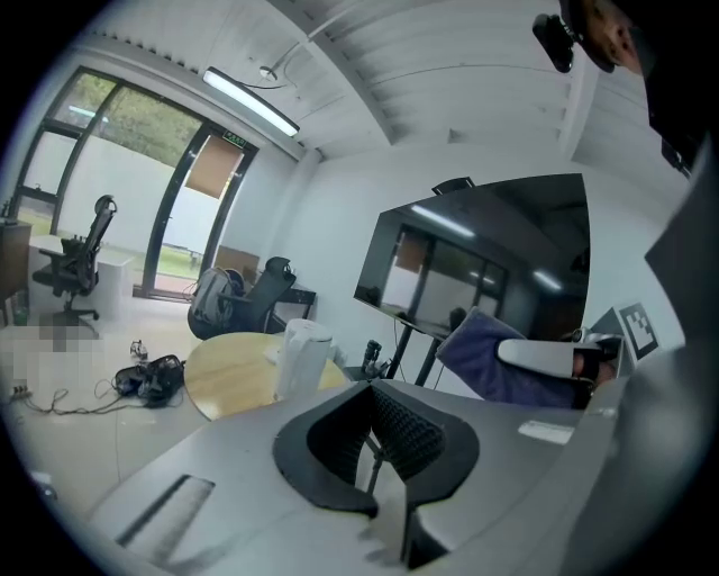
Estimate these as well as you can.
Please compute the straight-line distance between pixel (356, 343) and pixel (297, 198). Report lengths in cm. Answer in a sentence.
Between pixel (356, 343) and pixel (297, 198), the distance is 222 cm.

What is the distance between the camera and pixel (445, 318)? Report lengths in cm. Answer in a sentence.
Pixel (445, 318) has a depth from the camera of 63 cm.

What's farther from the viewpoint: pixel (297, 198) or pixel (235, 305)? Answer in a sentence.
Between pixel (297, 198) and pixel (235, 305), the greater distance from the camera belongs to pixel (297, 198).

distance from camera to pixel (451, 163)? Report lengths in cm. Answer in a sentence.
The distance from the camera to pixel (451, 163) is 120 cm.

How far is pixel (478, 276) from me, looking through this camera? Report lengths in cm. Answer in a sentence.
Pixel (478, 276) is at a depth of 56 cm.

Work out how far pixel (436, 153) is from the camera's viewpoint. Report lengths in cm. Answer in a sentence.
Measured from the camera, pixel (436, 153) is 129 cm away.

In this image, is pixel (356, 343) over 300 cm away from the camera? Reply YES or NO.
NO

